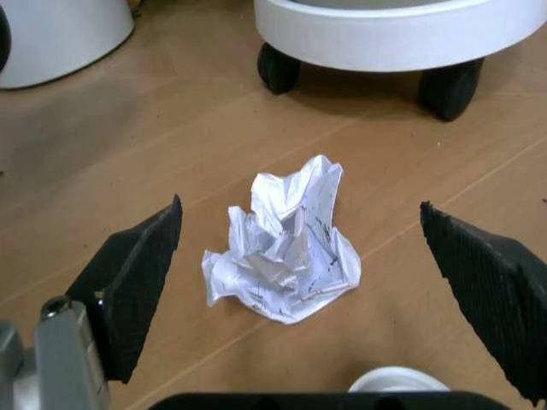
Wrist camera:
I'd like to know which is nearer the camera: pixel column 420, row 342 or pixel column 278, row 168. pixel column 420, row 342
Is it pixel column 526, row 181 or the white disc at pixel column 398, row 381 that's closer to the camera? the white disc at pixel column 398, row 381
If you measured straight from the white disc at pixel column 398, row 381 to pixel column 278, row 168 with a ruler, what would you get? approx. 21.3 cm
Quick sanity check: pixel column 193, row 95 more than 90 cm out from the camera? no
